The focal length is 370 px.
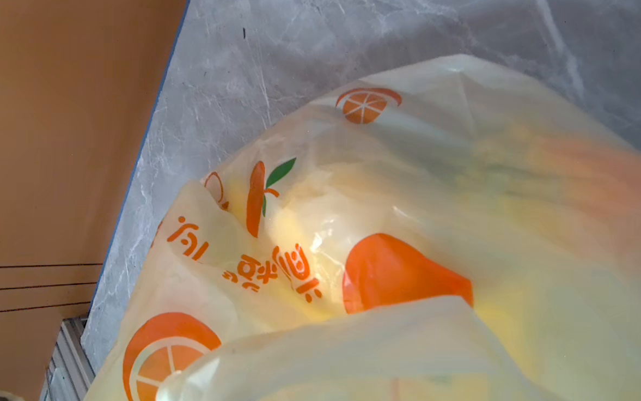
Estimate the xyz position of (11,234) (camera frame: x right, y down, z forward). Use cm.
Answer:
(-41.8, 4.5, 41.8)

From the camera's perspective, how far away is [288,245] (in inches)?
7.16

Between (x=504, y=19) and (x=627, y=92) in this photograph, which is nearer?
(x=627, y=92)

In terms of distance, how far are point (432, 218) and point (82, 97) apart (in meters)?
0.46

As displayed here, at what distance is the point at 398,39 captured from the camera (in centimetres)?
28.5

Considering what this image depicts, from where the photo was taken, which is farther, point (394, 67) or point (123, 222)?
point (123, 222)

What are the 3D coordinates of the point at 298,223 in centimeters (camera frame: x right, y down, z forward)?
(-1.2, 1.0, 18.0)

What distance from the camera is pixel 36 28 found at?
351 mm

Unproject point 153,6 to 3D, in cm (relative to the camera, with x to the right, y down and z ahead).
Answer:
(-22.4, -24.5, 44.8)

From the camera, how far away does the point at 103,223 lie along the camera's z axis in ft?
1.70

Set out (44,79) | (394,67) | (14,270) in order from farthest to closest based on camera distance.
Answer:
1. (14,270)
2. (44,79)
3. (394,67)

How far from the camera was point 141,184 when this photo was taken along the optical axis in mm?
446

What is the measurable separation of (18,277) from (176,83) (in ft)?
1.16

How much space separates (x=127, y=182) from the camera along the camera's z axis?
1.711ft

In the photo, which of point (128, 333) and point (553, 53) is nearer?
point (128, 333)

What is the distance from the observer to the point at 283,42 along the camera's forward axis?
34.1 centimetres

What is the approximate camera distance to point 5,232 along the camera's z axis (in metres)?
0.41

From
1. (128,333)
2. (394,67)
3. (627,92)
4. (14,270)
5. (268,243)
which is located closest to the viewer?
(128,333)

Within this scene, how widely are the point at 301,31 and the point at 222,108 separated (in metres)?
0.11

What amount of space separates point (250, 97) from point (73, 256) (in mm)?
388

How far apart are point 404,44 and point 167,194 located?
29.3 cm

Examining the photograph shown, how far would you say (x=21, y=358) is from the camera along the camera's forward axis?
0.50 metres

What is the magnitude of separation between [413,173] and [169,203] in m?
0.32
